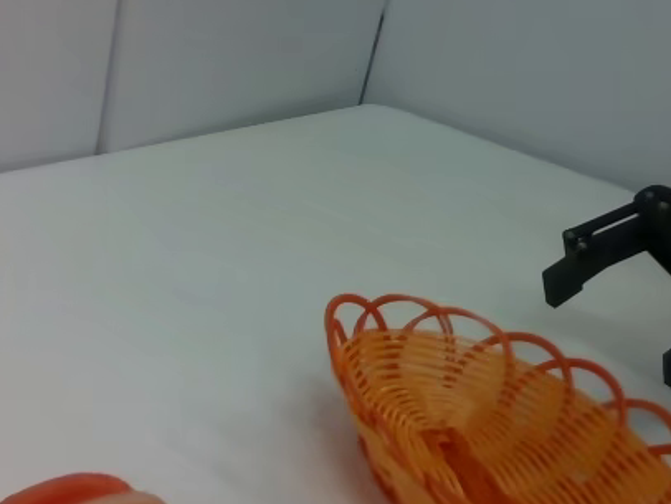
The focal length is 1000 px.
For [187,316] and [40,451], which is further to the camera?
[187,316]

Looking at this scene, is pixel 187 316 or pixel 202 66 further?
pixel 202 66

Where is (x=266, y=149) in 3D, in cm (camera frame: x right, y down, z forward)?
(-5.0, -7.4, 72.6)

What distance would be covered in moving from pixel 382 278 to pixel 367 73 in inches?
15.93

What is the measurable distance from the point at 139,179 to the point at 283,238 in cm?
10.2

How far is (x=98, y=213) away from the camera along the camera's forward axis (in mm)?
547

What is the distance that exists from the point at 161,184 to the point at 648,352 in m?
0.298

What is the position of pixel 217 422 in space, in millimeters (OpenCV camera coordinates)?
(-47, 67, 396)

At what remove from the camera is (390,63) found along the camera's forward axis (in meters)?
0.921

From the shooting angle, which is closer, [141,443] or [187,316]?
[141,443]

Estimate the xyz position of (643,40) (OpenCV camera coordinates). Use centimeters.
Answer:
(24.4, -16.8, 81.8)

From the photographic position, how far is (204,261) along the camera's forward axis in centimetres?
52.4

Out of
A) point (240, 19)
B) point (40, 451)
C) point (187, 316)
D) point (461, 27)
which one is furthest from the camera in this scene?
point (461, 27)

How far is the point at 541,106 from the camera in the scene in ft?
2.863

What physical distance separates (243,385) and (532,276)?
25.3cm

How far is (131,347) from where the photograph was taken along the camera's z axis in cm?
42.9

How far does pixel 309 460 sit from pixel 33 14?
29.3 centimetres

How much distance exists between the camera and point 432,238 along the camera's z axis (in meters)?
0.637

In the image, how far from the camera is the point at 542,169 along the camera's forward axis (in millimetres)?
846

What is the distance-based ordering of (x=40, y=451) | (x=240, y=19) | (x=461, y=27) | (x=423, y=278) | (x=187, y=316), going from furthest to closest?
(x=461, y=27) → (x=240, y=19) → (x=423, y=278) → (x=187, y=316) → (x=40, y=451)

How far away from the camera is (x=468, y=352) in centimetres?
42.9

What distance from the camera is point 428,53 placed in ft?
2.970

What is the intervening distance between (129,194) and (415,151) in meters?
0.296
